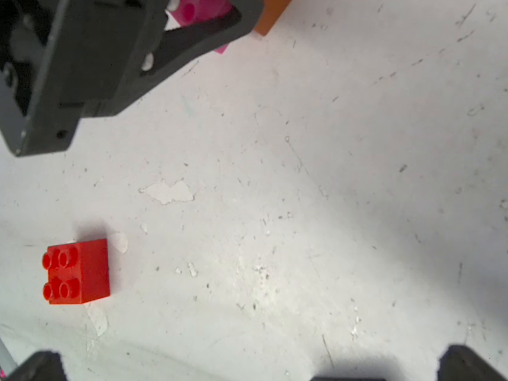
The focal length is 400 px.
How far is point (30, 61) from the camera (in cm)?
9.4
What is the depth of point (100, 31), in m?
0.09
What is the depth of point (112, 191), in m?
0.25
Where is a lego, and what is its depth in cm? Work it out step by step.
Pixel: (75, 262)
Edges: (48, 273), (108, 270)
Span in the image = √((108 - 48)² + (273 - 270)²) = 60 px
Actual span ≈ 3.5 cm
Distance = focal length · actual span / span in the image = 400 · 3.5 / 60 = 23.3 cm
